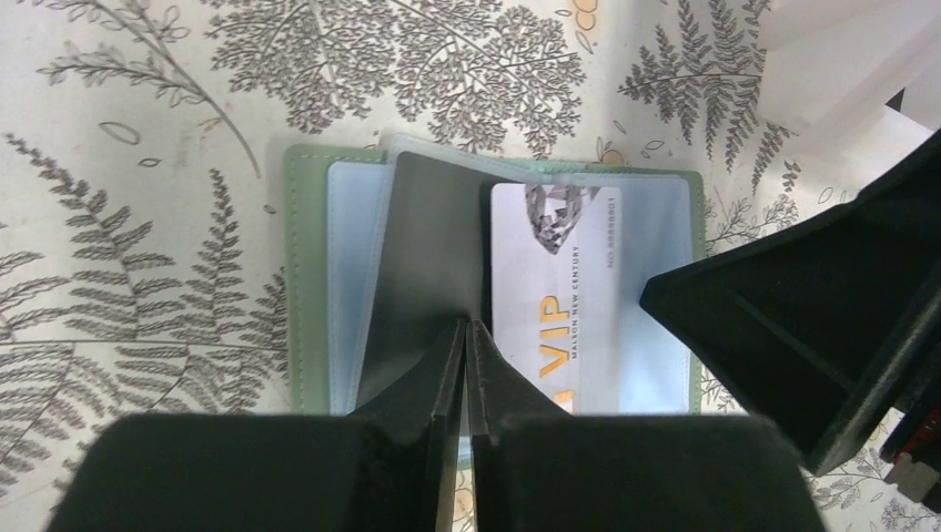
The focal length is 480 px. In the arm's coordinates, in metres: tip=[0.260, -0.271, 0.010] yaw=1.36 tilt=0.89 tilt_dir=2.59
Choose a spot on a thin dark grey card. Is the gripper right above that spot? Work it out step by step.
Thin dark grey card: at (427, 255)
Where the gripper would land: (455, 326)
Gap right in the image ≈ -0.011 m
Gap up in the image ≈ 0.024 m
Image right, in the arm's axes = (cos(yaw), sin(yaw)) = (cos(1.36), sin(1.36)) = (0.209, 0.978)
Image up, in the arm's axes = (-sin(yaw), cos(yaw)) = (-0.978, 0.209)
Move = gap right × image right + gap up × image up = -0.011 × (0.209, 0.978) + 0.024 × (-0.978, 0.209) = (-0.026, -0.006) m
Target = tip + move = (0.260, -0.271) + (-0.026, -0.006) = (0.234, -0.277) m
Distance to move = √((-0.026)² + (-0.006)²) = 0.027 m
Lined up (within 0.02 m)? 0.027 ≥ 0.02, so no
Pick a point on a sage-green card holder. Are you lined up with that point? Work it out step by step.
Sage-green card holder: at (297, 277)
Where the gripper would land: (455, 326)
Gap right in the image ≈ -0.049 m
Gap up in the image ≈ 0.017 m
Image right, in the arm's axes = (cos(yaw), sin(yaw)) = (cos(1.36), sin(1.36)) = (0.209, 0.978)
Image up, in the arm's axes = (-sin(yaw), cos(yaw)) = (-0.978, 0.209)
Move = gap right × image right + gap up × image up = -0.049 × (0.209, 0.978) + 0.017 × (-0.978, 0.209) = (-0.027, -0.044) m
Target = tip + move = (0.260, -0.271) + (-0.027, -0.044) = (0.233, -0.315) m
Distance to move = √((-0.027)² + (-0.044)²) = 0.052 m
Lined up (within 0.02 m)? 0.052 ≥ 0.02, so no
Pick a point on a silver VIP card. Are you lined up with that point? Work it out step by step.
Silver VIP card: at (555, 277)
Where the gripper would land: (455, 326)
Gap right in the image ≈ 0.032 m
Gap up in the image ≈ 0.016 m
Image right, in the arm's axes = (cos(yaw), sin(yaw)) = (cos(1.36), sin(1.36)) = (0.209, 0.978)
Image up, in the arm's axes = (-sin(yaw), cos(yaw)) = (-0.978, 0.209)
Move = gap right × image right + gap up × image up = 0.032 × (0.209, 0.978) + 0.016 × (-0.978, 0.209) = (-0.009, 0.035) m
Target = tip + move = (0.260, -0.271) + (-0.009, 0.035) = (0.251, -0.236) m
Distance to move = √((-0.009)² + 0.035²) = 0.036 m
Lined up (within 0.02 m)? 0.036 ≥ 0.02, so no
